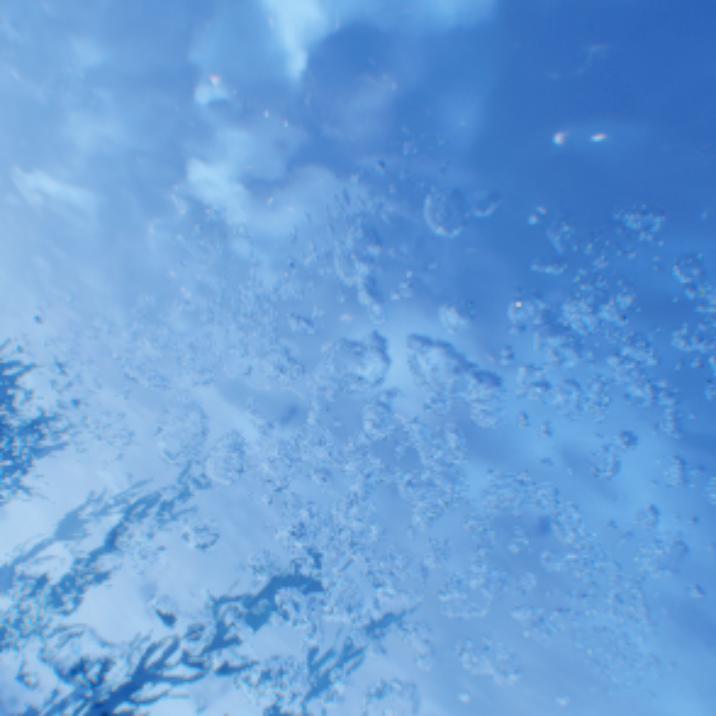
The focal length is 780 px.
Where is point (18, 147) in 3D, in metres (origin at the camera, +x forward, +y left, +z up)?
(21.59, 9.34, 5.60)

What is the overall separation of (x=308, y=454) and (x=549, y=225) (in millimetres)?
9201

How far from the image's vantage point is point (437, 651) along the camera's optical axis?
61.2ft

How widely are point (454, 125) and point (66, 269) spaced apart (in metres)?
15.4

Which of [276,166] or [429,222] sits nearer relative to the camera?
[429,222]

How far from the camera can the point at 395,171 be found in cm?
1269

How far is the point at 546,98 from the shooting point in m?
10.5

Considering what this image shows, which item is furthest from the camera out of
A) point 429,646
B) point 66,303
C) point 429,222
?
point 66,303

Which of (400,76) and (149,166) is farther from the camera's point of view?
(149,166)

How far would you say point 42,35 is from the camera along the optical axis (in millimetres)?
18025

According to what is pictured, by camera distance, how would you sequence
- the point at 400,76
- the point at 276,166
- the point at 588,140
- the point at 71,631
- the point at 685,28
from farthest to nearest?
the point at 71,631 → the point at 276,166 → the point at 400,76 → the point at 588,140 → the point at 685,28

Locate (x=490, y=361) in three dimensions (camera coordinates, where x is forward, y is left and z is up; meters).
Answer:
(13.09, -2.12, -0.15)

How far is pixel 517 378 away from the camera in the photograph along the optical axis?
12.9 meters

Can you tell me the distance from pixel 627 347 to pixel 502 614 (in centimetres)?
738

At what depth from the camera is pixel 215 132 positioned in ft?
50.4

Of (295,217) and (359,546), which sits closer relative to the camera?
(295,217)

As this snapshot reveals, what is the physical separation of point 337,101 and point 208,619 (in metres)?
8.24

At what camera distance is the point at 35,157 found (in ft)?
69.4

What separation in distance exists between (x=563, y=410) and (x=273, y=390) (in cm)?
776

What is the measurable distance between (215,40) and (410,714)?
1769 cm

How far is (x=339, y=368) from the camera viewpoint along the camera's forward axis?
16.1 metres

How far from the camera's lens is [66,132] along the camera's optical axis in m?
19.3

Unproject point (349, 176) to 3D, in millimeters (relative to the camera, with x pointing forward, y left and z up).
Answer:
(13434, 209, 2890)
